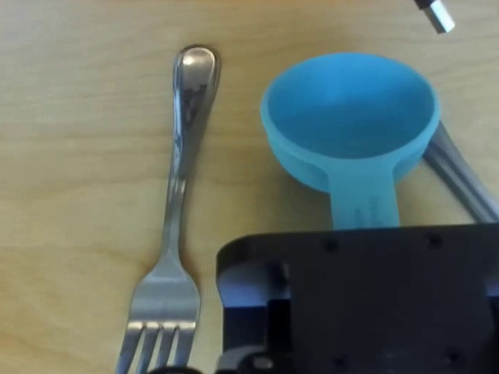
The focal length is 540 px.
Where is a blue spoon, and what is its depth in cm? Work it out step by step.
Position in the image: (350, 109)
Endpoints: (261, 103), (416, 164)
Span in the image = √((416 − 261)² + (164 − 103)²) = 167 px
True span ≈ 6.6 cm
Distance = focal length × true span / span in the image = 540 × 6.6 / 167 = 21.3 cm
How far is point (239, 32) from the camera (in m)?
0.297
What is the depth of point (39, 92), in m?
0.273
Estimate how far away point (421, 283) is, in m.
0.149
